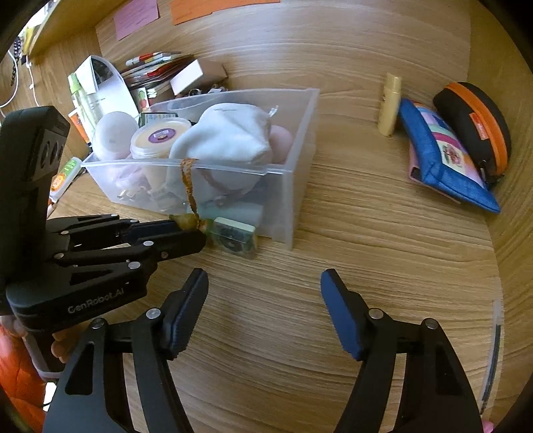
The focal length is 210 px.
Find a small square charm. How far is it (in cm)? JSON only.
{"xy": [235, 238], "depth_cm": 14.9}
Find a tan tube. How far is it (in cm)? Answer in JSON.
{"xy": [390, 103], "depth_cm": 21.7}
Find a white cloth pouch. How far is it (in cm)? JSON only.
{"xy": [227, 140], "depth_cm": 10.5}
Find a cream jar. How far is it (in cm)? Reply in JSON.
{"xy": [160, 137], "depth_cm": 17.2}
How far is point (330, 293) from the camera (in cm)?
9.6
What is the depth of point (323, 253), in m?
0.157
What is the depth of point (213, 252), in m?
0.167
